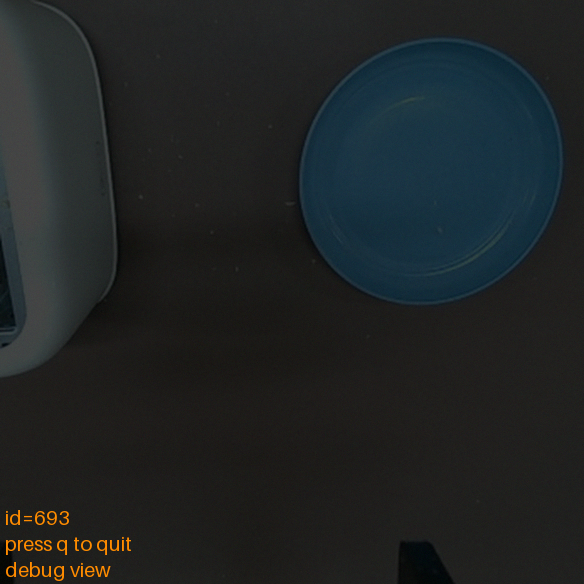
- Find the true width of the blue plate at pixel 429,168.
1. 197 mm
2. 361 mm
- 1
